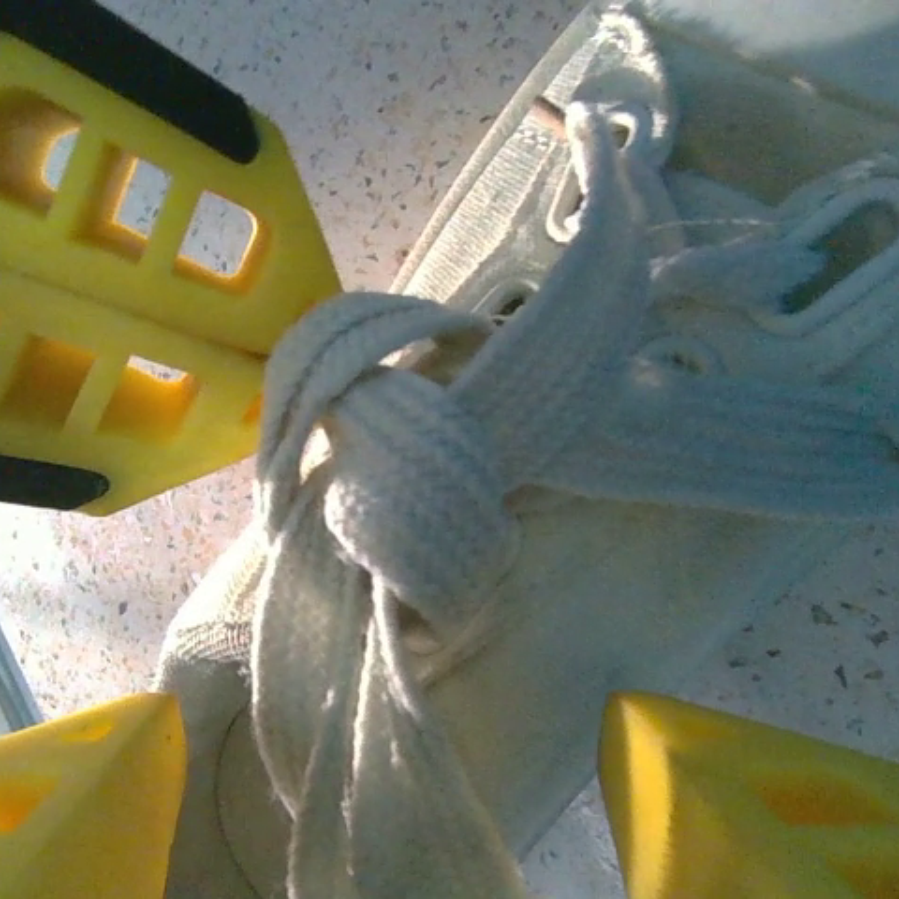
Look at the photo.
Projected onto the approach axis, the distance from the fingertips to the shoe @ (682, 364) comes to 20 mm.
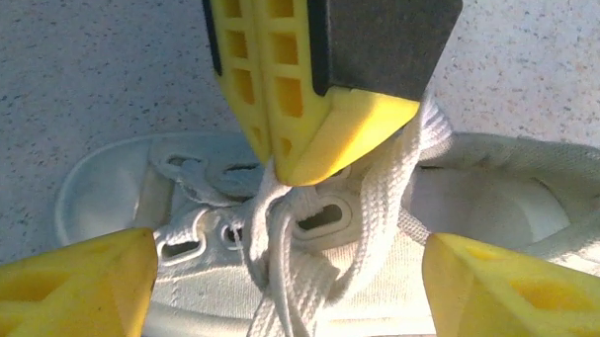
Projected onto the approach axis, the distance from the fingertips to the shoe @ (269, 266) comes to 14 mm.
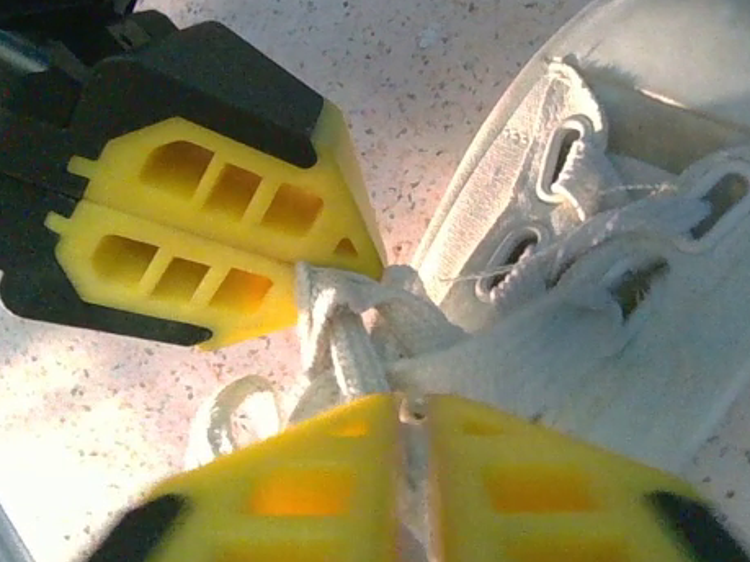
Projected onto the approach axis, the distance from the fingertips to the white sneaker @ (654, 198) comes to 56 mm.
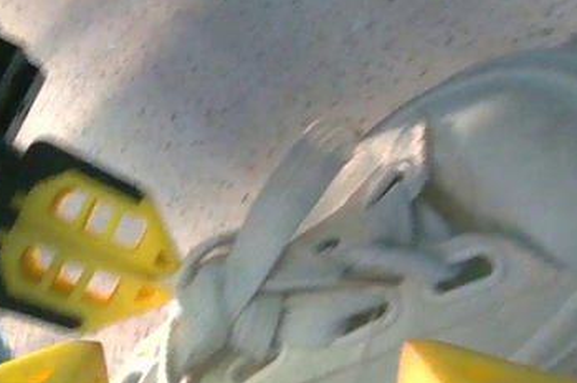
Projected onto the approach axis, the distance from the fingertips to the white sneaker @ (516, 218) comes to 77 mm.
